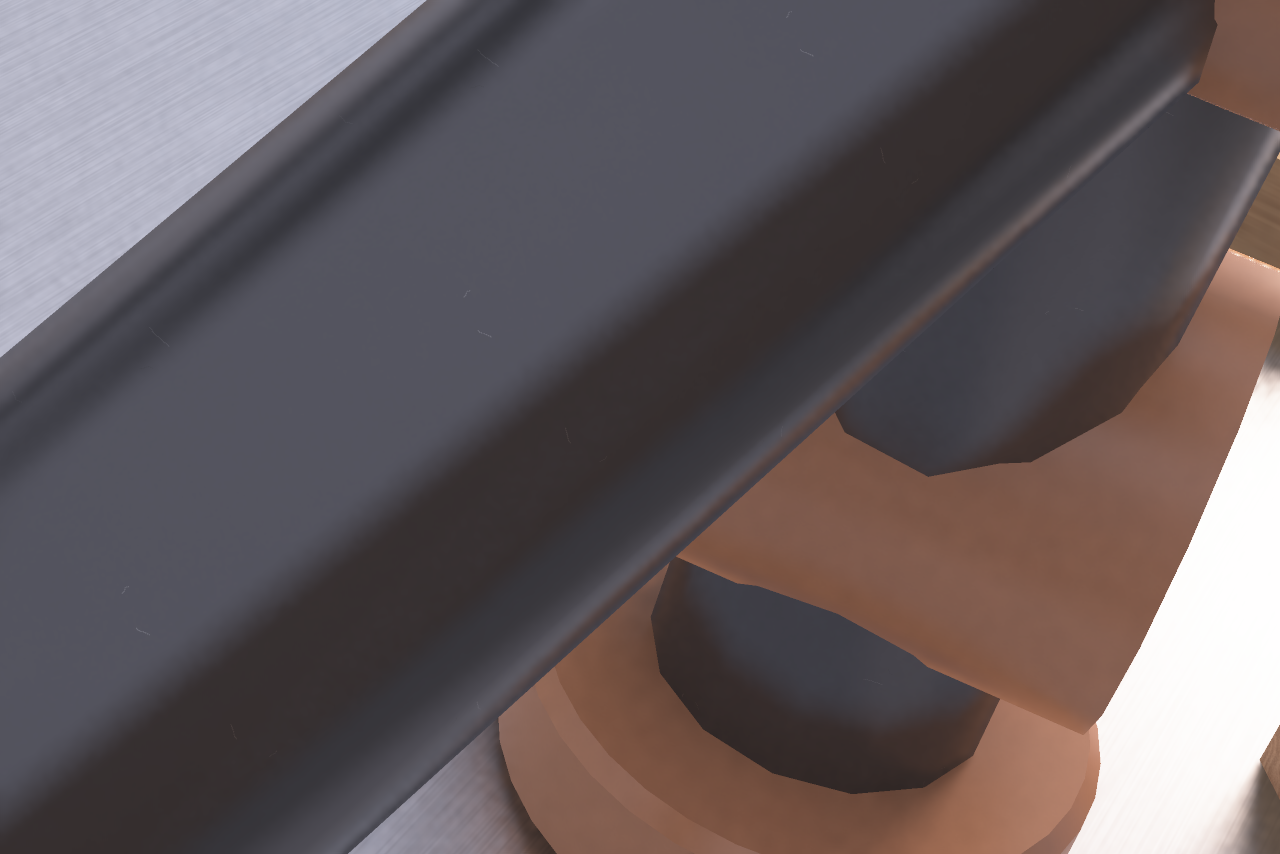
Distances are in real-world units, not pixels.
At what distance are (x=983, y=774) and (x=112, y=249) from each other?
282 mm

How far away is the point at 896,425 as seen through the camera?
0.476m

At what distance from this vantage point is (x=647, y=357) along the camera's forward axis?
0.316 meters

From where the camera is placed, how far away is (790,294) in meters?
0.322

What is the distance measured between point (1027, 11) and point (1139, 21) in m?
0.019

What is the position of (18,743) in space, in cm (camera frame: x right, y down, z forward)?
(-7.2, 3.7, 29.7)

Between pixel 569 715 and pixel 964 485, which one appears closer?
pixel 964 485

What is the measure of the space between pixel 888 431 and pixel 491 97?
17.8cm

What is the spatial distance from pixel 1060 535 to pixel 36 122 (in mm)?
368

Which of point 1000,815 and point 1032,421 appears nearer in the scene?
point 1032,421

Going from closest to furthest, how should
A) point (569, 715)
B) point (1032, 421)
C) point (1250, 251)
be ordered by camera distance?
point (1032, 421)
point (569, 715)
point (1250, 251)

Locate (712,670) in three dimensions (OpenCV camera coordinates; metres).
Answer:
(0.015, 0.052, 0.546)

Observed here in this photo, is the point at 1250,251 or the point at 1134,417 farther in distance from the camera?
the point at 1250,251

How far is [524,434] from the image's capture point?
1.022ft

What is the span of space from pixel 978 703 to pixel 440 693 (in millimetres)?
249

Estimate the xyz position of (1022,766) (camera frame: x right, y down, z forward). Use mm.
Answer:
(85, 76, 569)

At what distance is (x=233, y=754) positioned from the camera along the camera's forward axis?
30.5 centimetres

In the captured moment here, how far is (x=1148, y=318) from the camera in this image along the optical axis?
0.446 m

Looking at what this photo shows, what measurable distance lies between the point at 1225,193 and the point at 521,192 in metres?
0.153

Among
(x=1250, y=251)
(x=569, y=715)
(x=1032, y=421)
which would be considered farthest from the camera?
(x=1250, y=251)

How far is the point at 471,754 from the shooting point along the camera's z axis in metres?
0.578

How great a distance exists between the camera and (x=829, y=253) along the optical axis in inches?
12.69

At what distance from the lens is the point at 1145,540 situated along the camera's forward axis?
1.563ft
